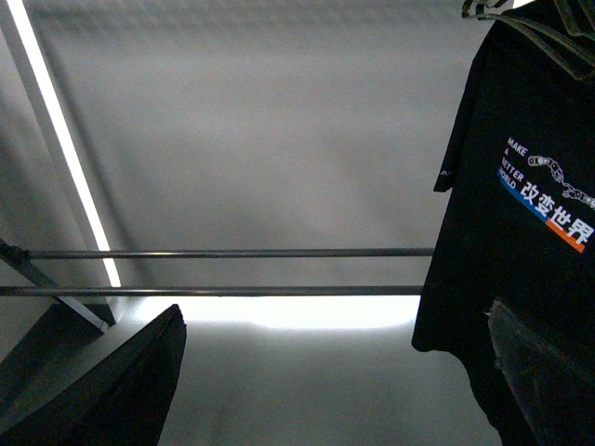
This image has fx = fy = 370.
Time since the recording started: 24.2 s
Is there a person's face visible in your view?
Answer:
No, there is no person's face in view.
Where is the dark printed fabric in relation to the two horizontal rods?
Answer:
The dark printed fabric is at the right side of the view, in front of the two horizontal rods.
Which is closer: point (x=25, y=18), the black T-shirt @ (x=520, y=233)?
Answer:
the black T-shirt @ (x=520, y=233)
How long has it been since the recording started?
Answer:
24.2 seconds.
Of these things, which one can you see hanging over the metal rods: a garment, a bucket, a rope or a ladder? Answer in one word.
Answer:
Garment.
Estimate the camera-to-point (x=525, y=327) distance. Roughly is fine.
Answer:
9 cm
